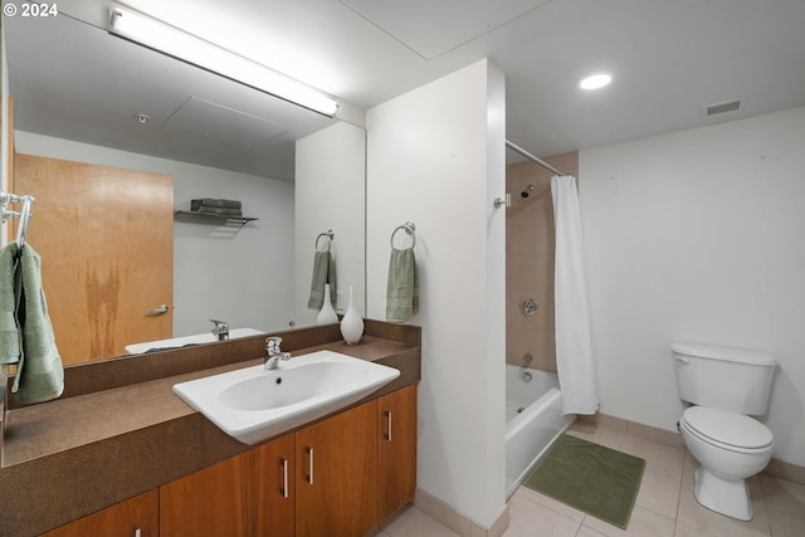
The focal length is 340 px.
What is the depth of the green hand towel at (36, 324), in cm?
84.2
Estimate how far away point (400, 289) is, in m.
1.749
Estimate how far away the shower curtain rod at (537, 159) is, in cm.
218.6
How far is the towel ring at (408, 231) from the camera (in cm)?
182.8
